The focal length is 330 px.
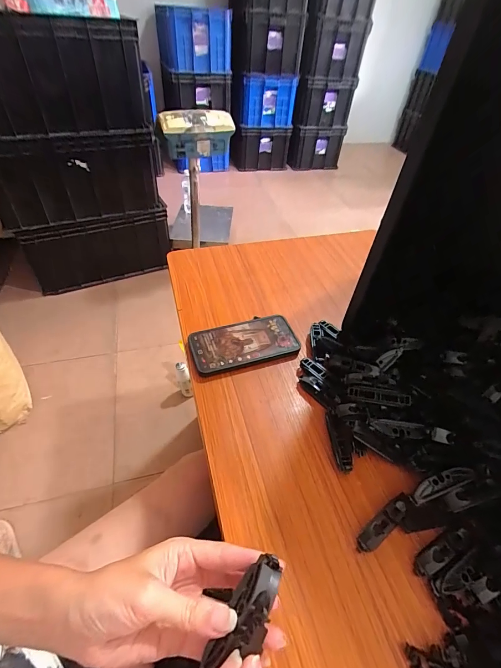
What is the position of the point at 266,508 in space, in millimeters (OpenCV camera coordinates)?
(17, 187, 349)

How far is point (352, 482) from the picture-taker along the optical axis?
0.38 metres

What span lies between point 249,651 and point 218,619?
0.03 meters

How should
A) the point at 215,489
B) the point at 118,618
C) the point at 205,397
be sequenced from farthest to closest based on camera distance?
1. the point at 205,397
2. the point at 215,489
3. the point at 118,618

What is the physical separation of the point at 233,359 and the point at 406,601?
32.0cm

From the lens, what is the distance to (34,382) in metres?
1.17

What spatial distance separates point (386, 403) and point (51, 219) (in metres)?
1.47

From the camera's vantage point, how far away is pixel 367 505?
1.185ft

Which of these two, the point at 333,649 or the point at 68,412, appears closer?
the point at 333,649

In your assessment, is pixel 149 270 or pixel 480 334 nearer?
pixel 480 334

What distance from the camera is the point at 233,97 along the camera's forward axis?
224.3 cm

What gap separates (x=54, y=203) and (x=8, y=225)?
224 millimetres

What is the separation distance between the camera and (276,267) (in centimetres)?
62.8

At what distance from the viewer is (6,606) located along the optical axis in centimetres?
22.4

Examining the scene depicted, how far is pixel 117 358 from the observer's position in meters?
1.27

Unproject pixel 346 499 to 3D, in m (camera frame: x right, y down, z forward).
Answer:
(0.107, 0.185, 0.363)

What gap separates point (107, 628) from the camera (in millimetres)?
195

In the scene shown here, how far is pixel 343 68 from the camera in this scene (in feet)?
6.76

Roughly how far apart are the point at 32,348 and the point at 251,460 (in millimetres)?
1207

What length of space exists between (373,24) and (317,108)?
0.51m

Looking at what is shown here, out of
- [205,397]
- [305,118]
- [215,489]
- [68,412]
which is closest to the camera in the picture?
[215,489]

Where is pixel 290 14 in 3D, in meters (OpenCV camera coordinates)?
(0.203, -1.611, 1.641)

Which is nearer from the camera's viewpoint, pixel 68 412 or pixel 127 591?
pixel 127 591
